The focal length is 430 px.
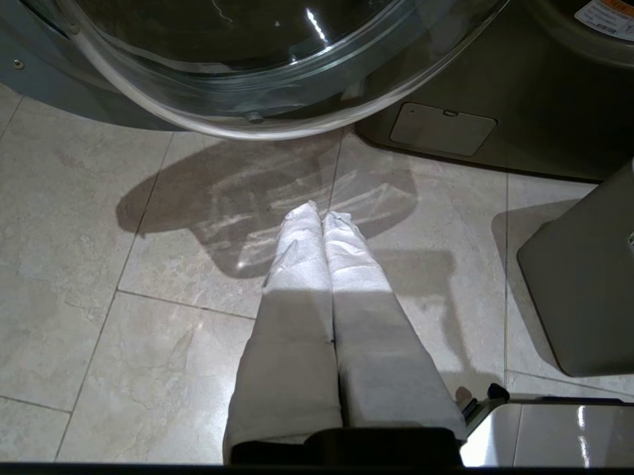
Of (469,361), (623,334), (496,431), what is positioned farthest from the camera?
(469,361)

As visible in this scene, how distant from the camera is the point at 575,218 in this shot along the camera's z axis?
0.633 metres

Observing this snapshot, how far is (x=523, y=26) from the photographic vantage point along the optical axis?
57.8 cm

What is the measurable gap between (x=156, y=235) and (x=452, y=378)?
0.563m

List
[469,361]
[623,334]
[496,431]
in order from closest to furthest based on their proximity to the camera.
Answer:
[496,431], [623,334], [469,361]

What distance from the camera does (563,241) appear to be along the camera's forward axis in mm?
668

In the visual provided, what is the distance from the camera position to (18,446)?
602 mm

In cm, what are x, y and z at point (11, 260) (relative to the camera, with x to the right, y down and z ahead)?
(-54.4, 4.1, 70.9)

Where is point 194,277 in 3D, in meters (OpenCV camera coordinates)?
(-0.217, 0.070, 0.731)

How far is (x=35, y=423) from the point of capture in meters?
0.616

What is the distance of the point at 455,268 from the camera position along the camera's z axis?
786 millimetres

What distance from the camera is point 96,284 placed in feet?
2.323

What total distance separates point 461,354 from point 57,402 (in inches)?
25.85

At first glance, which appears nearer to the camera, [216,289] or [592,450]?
[592,450]

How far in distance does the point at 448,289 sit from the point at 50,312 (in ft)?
2.254

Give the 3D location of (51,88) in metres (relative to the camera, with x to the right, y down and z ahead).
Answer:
(-0.226, -0.127, 0.343)

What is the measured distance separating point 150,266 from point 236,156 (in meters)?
0.273

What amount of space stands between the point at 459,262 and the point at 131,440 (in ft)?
2.042

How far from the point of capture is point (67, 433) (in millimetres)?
617

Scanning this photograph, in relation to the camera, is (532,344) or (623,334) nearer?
(623,334)

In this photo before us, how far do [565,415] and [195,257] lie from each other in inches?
22.58

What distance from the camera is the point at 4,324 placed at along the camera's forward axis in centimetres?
66.7
